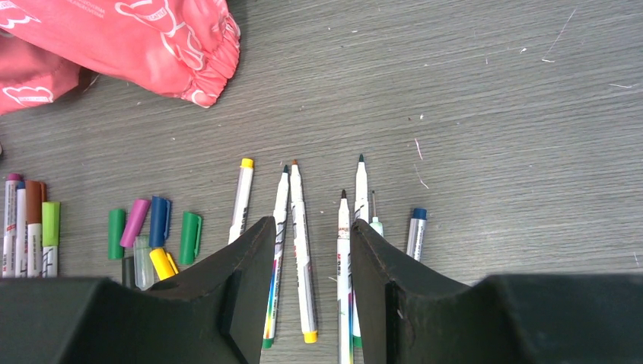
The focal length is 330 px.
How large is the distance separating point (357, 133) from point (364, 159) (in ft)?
0.070

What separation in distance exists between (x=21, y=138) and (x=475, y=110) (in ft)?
1.366

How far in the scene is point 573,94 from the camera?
0.228 m

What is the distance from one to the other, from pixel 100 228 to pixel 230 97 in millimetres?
163

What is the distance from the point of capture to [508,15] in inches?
9.70

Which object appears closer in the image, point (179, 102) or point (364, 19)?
point (364, 19)

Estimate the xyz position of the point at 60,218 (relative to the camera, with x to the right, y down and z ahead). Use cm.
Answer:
(-23.9, 3.3, 29.4)

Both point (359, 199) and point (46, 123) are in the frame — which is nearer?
point (359, 199)

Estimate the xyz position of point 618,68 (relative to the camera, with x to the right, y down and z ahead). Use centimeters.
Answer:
(20.2, -7.7, 22.6)

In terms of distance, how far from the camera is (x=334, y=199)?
0.248 m

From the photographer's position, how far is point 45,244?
28.1 centimetres

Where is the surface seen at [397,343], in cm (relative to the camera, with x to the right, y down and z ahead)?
(1.5, 3.1, 6.2)

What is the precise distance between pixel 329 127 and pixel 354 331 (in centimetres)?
15.0

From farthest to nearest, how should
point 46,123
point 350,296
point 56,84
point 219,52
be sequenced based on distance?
point 46,123, point 56,84, point 219,52, point 350,296

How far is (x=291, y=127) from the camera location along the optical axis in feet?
0.869

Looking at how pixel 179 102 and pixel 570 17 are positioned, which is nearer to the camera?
pixel 570 17

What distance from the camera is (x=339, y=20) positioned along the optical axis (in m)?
0.273

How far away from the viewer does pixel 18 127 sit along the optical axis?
1.058ft

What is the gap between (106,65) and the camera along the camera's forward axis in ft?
0.681

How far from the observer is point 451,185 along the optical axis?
0.767ft

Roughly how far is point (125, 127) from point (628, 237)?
39.3 centimetres

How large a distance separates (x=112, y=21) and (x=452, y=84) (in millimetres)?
227

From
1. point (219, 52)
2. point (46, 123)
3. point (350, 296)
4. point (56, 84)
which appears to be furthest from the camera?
point (46, 123)
